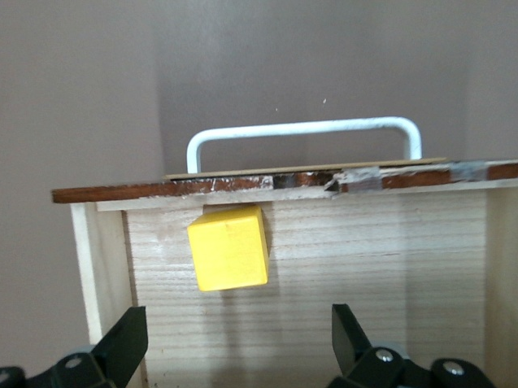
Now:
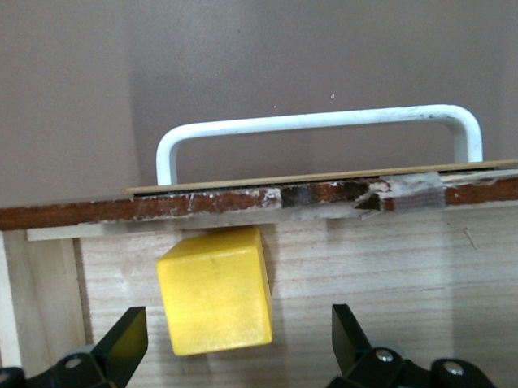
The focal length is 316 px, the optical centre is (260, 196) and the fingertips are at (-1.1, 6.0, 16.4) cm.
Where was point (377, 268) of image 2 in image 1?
[349, 238]
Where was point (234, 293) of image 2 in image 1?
[241, 248]
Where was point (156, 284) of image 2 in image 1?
[183, 247]
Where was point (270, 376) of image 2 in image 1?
[267, 317]
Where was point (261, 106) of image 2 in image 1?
[265, 108]
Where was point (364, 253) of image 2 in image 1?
[339, 226]
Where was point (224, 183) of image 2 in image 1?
[235, 172]
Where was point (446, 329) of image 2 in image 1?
[401, 284]
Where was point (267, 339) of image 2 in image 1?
[263, 281]
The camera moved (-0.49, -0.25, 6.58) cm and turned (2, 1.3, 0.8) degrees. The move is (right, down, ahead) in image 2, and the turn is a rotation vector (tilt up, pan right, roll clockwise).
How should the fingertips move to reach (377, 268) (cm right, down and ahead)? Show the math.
Same point in image 1: (349, 238)
Lens distortion: small
Corrected for the turn = (349, 238) rotated by (-2, -1.3, -0.8) degrees = (342, 248)
Disparity in x = 342 - 377 = -35 px
Pixels from centre = 342 - 260 = 82 px
Depth = (focal length · move right - pixels from centre · move ahead) / disparity = (316 · (-0.49) - 82 · 6.58) / (-35) = (-154.84 - 539.56) / (-35) = -694.4 / (-35) = 19.8 cm
Right of the camera = (x - centre x) · depth / focal length = (377 - 260) · 19.8 / 316 = 7.3 cm
Down from the camera = (y - centre y) · depth / focal length = (268 - 196) · 19.8 / 316 = 4.5 cm
Offset = (right, down, depth) - fingertips = (7.3, 4.5, 19.8) - (-1.1, 6.0, 16.4) = (8.4, -1.5, 3.4) cm
If I closed now, would that point be between the fingertips? no
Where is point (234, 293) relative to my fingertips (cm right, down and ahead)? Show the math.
Same point in image 1: (241, 248)
Lens distortion: small
Corrected for the turn = (241, 248) rotated by (-2, -1.3, -0.8) degrees = (234, 260)
Disparity in y = 260 - 293 = -33 px
Pixels from centre = 260 - 196 = 64 px
Depth = (focal length · move down - pixels from centre · move ahead) / disparity = (316 · (-0.25) - 64 · 6.58) / (-33) = (-79 - 421.12) / (-33) = -500.12 / (-33) = 15.2 cm
Right of the camera = (x - centre x) · depth / focal length = (234 - 260) · 15.2 / 316 = -1.3 cm
Down from the camera = (y - centre y) · depth / focal length = (293 - 196) · 15.2 / 316 = 4.7 cm
Offset = (right, down, depth) - fingertips = (-1.3, 4.7, 15.2) - (-1.1, 6.0, 16.4) = (-0.2, -1.3, -1.2) cm
If I closed now, would that point be between the fingertips? maybe
